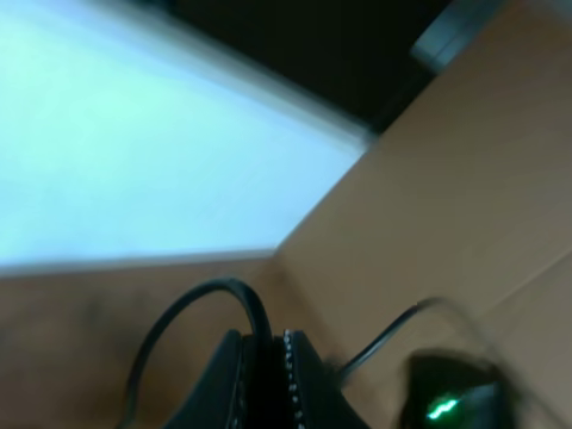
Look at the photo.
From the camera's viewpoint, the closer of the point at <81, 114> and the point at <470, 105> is the point at <81, 114>.
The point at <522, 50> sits 770 millimetres from the camera.
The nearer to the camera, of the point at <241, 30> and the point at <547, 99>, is the point at <241, 30>.
